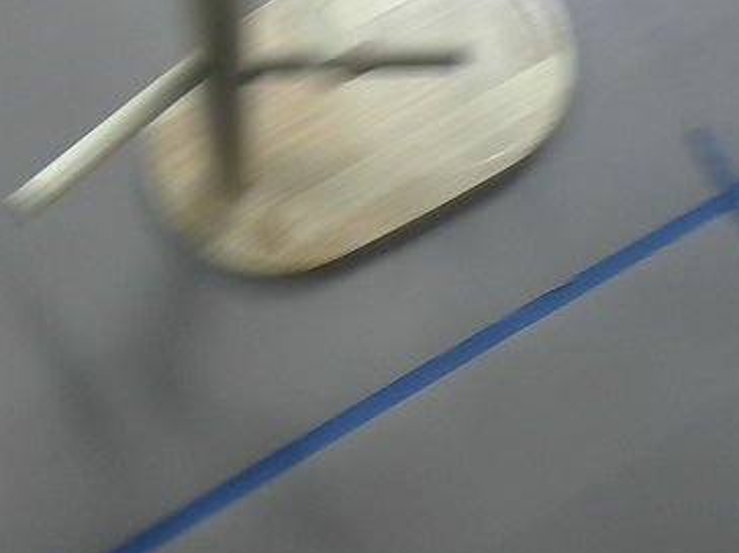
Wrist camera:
What's the as-the-crow-flies distance from pixel x=311, y=264 to pixel x=625, y=113, in m?
0.182m
If I drew a straight line from pixel x=168, y=166 to pixel x=209, y=523, how long would it be, in m?
0.165m
From this vantage point, how far off is pixel x=625, y=113, in m?
0.487m
Need depth of pixel x=648, y=152 from the camera. [m]
0.483m
Is the gap between the camera and pixel x=43, y=15 smaller than 0.9m? (Y/N)
Y
Quick one: depth of pixel x=168, y=166, in m?
0.448m
Compute the depth of pixel x=519, y=256 in camera coordinates. [m]
0.460m
Estimate the distance that separates pixel x=648, y=152 and pixel x=43, y=15. [m]
0.312m
